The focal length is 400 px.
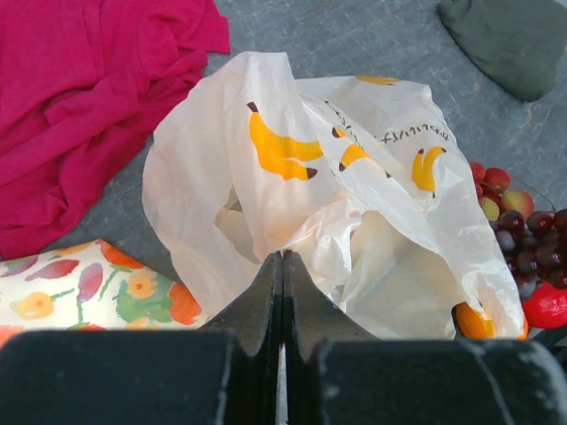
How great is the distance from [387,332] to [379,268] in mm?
49

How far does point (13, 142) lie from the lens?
1.211 ft

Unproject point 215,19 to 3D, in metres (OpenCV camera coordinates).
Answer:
(-0.084, -0.238, 0.486)

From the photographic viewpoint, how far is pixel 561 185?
2.084ft

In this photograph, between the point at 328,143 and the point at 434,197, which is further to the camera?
the point at 434,197

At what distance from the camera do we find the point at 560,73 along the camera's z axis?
70.8cm

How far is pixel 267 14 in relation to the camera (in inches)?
20.57

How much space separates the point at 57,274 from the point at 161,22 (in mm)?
293

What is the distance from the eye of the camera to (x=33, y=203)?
363 millimetres

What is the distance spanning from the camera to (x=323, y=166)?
0.19 meters

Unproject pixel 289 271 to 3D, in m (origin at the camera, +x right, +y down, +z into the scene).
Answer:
(0.002, 0.018, 0.124)

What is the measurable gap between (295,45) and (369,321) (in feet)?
1.25

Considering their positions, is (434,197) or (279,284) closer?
(279,284)

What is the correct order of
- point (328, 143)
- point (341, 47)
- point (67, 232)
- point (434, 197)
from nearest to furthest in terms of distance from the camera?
1. point (328, 143)
2. point (434, 197)
3. point (67, 232)
4. point (341, 47)

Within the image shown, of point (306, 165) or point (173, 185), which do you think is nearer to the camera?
point (306, 165)

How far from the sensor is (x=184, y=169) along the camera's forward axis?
0.696 ft

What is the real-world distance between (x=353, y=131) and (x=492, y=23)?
487mm

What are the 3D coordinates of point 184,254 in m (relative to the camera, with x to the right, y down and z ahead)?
(-0.053, 0.023, 0.214)

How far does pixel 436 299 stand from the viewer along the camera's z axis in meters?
0.31

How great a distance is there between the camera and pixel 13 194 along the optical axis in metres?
0.36

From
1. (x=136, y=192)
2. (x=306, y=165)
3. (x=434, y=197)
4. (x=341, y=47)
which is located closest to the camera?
(x=306, y=165)

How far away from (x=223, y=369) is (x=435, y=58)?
67.1 centimetres

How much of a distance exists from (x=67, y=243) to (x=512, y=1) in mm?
764
